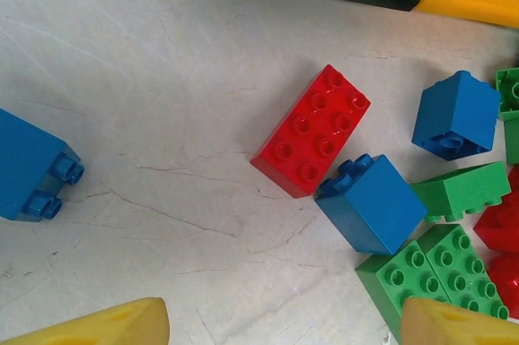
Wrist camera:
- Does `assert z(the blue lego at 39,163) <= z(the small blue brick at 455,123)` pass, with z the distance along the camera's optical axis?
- Yes
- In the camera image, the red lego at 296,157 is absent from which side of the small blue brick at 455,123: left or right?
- Right
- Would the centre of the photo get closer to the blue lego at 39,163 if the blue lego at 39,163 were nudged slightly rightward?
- Yes
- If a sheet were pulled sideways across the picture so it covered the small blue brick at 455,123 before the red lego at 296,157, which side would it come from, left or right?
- Right
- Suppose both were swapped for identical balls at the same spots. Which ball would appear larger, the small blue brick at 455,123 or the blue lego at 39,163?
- The blue lego
